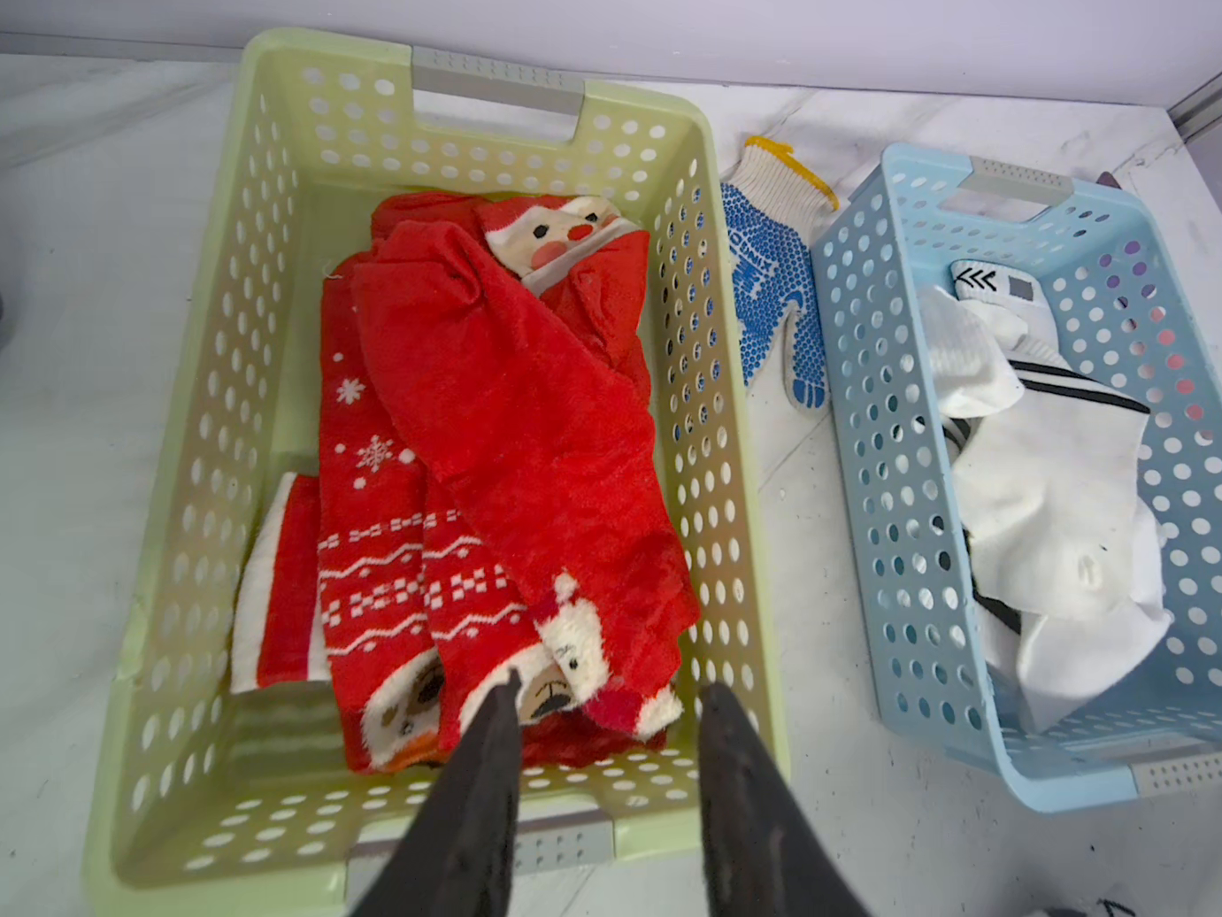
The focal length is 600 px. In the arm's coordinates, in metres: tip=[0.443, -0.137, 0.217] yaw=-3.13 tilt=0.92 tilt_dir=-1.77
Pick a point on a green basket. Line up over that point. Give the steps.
Green basket: at (234, 820)
Going straight down, the gripper lands at: (504, 684)
Error right in the picture ≈ -0.089 m
Error up in the picture ≈ -0.036 m
Picture right, in the arm's axes = (cos(yaw), sin(yaw)) = (cos(-3.13), sin(-3.13)) = (-1.000, -0.012)
Picture up, in the arm's axes = (-sin(yaw), cos(yaw)) = (0.012, -1.000)
Move = error right * picture right + error up * picture up = -0.089 * (-1.000, -0.012) + (-0.036) * (0.012, -1.000) = (0.089, 0.037) m
Target = tip + move = (0.443, -0.137) + (0.089, 0.037) = (0.532, -0.100) m
Distance to move = sqrt(0.089^2 + 0.037^2) = 0.096 m
Lined up before the move (within 0.02 m)? 0.096 >= 0.02, so no
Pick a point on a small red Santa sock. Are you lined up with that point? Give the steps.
Small red Santa sock: at (528, 426)
Going straight down, the gripper lands at: (504, 684)
Error right in the picture ≈ -0.003 m
Error up in the picture ≈ 0.090 m
Picture right, in the arm's axes = (cos(yaw), sin(yaw)) = (cos(-3.13), sin(-3.13)) = (-1.000, -0.012)
Picture up, in the arm's axes = (-sin(yaw), cos(yaw)) = (0.012, -1.000)
Move = error right * picture right + error up * picture up = -0.003 * (-1.000, -0.012) + 0.090 * (0.012, -1.000) = (0.004, -0.090) m
Target = tip + move = (0.443, -0.137) + (0.004, -0.090) = (0.447, -0.227) m
Distance to move = sqrt(0.004^2 + (-0.090)^2) = 0.090 m
Lined up (within 0.02 m)? 0.090 >= 0.02, so no
